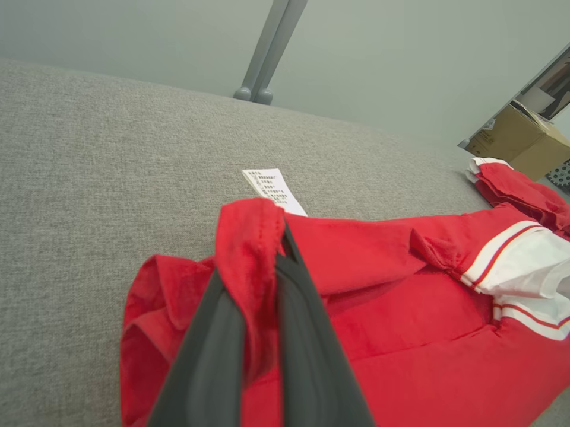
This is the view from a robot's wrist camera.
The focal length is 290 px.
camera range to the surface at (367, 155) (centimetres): 35
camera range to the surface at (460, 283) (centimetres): 25
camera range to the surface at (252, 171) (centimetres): 23
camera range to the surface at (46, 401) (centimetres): 10
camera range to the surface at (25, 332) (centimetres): 10
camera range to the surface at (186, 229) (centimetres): 17
